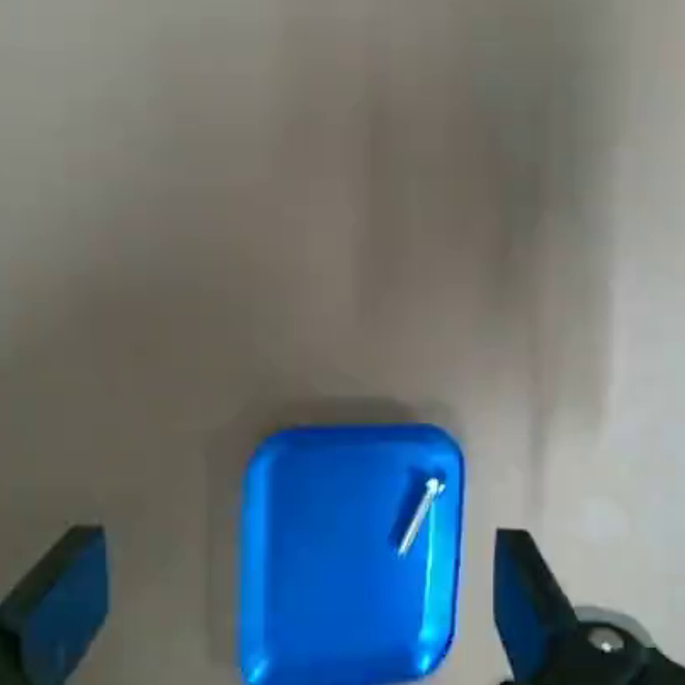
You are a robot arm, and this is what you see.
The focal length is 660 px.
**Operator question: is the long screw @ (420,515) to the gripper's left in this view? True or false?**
false

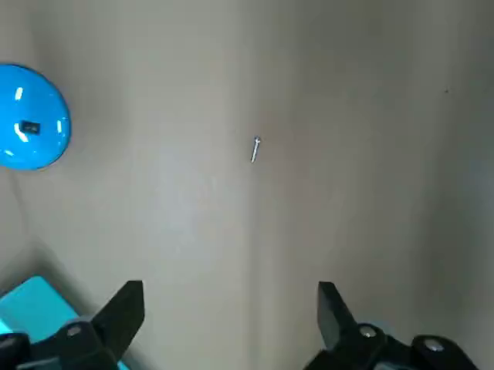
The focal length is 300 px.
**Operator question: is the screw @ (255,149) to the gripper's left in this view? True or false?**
false

